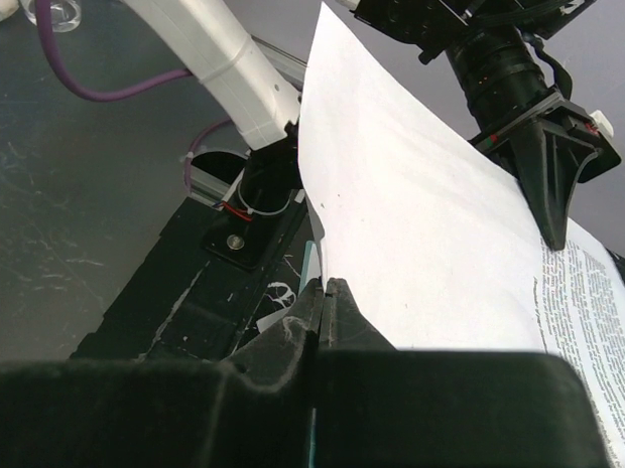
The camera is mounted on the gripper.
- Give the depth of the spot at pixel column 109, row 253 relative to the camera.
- 47 centimetres
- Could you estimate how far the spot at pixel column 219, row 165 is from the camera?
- 58 centimetres
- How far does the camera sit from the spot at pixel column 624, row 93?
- 59 centimetres
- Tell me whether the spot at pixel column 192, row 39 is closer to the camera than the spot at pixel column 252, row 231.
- Yep
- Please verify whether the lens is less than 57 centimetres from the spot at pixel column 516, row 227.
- Yep
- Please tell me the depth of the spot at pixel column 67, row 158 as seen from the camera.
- 52 centimetres
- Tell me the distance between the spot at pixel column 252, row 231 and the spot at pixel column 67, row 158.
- 22 centimetres
